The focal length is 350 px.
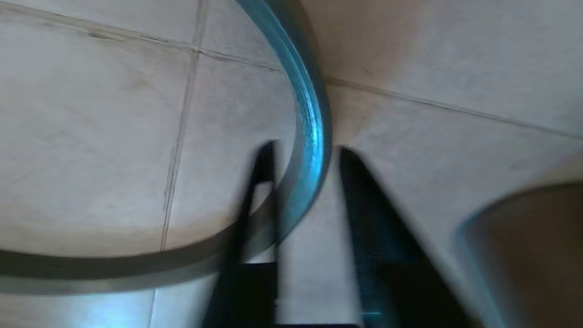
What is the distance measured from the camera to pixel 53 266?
20.6 cm

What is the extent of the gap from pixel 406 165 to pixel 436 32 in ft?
0.28

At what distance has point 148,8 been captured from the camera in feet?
0.36

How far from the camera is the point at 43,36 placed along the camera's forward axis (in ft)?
0.38

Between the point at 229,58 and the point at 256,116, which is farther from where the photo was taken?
the point at 256,116

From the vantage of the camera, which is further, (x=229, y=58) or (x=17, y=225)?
(x=17, y=225)

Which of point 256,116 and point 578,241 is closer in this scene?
point 256,116

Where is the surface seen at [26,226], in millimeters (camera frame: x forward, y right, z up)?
(199, -155, -36)

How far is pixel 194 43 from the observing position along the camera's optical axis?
0.12 meters

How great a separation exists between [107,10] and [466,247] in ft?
0.81

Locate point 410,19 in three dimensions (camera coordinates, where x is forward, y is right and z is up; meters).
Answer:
(0.131, 0.044, 0.053)

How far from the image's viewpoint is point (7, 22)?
110mm

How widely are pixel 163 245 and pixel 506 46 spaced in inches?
8.09

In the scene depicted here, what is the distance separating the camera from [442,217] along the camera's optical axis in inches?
10.16

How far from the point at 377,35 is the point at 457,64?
0.139 feet

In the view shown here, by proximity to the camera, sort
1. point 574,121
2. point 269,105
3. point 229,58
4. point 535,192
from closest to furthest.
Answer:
point 229,58, point 269,105, point 574,121, point 535,192

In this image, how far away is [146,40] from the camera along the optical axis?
12.0cm

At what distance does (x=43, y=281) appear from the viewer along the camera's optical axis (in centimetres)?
20.3

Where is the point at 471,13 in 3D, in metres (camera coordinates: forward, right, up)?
(0.132, 0.067, 0.056)

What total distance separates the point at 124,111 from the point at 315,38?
83mm

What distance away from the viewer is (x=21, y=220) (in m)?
0.19

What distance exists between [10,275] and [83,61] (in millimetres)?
155

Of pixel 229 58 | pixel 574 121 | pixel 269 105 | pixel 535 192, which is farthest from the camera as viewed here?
pixel 535 192
